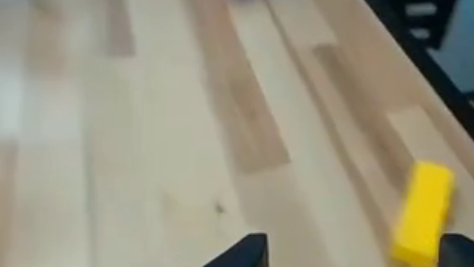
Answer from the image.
- With the gripper camera fixed, should the longer yellow bar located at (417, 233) be shifted right or left to centre it horizontally?
- left
- is the longer yellow bar narrow enough for a gripper opening of 4cm? True or false?
- true
